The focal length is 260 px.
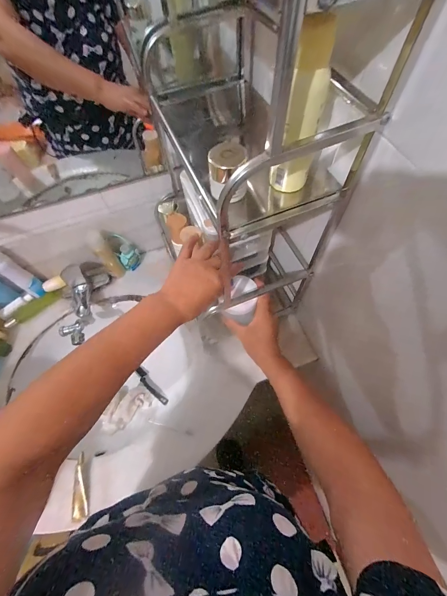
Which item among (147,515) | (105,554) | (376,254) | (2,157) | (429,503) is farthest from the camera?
(2,157)

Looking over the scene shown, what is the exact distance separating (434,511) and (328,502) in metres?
0.181

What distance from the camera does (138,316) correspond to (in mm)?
324

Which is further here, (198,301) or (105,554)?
(198,301)

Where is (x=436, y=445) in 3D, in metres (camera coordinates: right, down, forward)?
(0.265, 0.184, 0.328)

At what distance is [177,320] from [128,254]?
0.381 m

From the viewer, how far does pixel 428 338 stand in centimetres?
27.6

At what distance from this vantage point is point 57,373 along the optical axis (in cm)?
25.3

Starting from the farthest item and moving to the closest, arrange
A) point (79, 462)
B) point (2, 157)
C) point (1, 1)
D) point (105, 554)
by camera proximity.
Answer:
point (2, 157), point (1, 1), point (79, 462), point (105, 554)

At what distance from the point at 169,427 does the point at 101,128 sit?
3.199ft

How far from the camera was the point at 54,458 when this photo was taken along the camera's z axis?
9.07 inches

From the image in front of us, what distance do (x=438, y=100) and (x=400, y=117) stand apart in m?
0.031

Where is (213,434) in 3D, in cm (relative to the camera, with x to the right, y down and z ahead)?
(-2.0, 26.6, 51.6)

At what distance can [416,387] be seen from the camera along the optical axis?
0.318 m

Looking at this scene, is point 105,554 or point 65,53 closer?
point 105,554

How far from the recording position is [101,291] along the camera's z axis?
0.677 meters

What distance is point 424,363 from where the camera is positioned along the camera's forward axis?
0.291 meters

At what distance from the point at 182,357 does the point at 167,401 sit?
5.08 inches

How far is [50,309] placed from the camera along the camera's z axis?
0.657 m

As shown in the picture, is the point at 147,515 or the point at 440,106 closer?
the point at 440,106

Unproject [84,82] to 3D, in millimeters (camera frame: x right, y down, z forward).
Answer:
(-423, -657, 802)

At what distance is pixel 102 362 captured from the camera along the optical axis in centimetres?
28.0

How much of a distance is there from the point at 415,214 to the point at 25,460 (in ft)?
1.326
